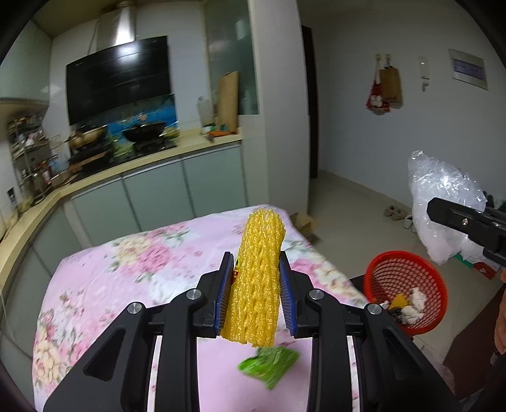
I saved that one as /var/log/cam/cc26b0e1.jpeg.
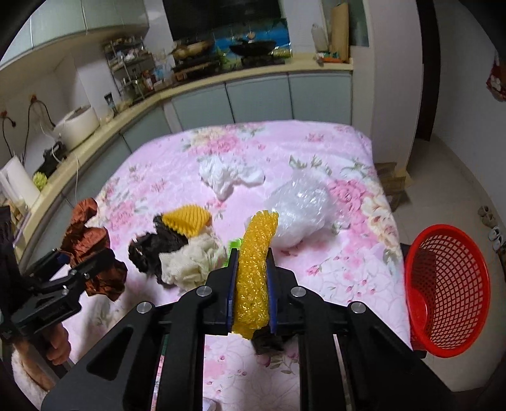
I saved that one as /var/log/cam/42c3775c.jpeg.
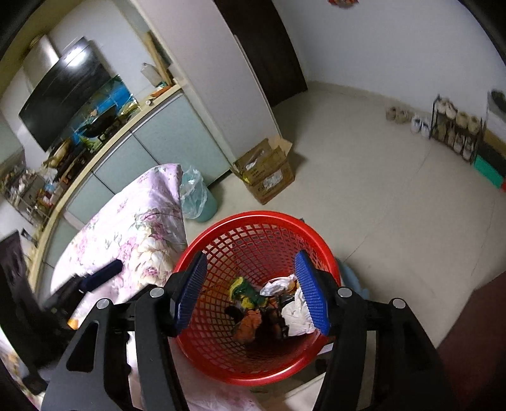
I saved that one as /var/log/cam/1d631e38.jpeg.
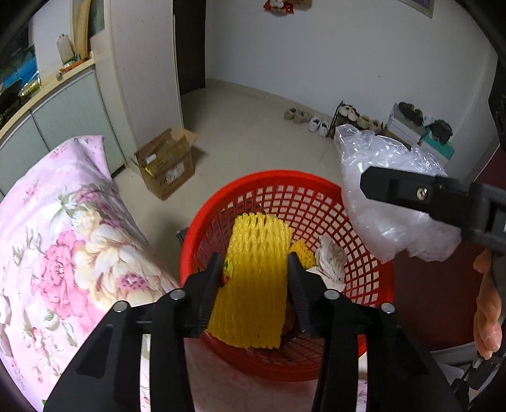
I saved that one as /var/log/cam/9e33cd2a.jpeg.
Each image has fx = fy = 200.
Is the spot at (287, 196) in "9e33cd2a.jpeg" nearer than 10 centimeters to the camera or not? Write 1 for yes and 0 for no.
0

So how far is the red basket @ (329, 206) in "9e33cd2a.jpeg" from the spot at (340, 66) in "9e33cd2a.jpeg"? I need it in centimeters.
159.2 centimeters

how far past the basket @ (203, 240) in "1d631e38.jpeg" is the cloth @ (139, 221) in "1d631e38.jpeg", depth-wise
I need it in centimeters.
6.8 centimeters

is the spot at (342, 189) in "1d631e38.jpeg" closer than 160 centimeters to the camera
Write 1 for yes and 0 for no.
1

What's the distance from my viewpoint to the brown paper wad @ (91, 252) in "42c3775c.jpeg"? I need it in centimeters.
13.4 centimeters

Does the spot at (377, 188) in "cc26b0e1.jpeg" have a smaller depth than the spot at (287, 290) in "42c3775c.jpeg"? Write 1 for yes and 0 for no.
0

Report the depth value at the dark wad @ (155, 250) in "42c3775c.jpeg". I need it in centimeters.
19.0 centimeters

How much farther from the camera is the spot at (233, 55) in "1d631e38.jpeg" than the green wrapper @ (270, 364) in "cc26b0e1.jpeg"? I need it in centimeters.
54.4 centimeters

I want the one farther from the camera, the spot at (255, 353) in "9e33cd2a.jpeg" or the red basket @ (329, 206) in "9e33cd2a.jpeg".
the red basket @ (329, 206) in "9e33cd2a.jpeg"

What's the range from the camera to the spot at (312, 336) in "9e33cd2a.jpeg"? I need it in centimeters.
6.2 centimeters

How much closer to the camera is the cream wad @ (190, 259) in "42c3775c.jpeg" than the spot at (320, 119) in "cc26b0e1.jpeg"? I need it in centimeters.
195.7 centimeters

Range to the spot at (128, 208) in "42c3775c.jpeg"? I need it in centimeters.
34.7 centimeters

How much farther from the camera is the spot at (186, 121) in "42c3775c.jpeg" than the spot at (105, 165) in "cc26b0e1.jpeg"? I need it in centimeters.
22.3 centimeters

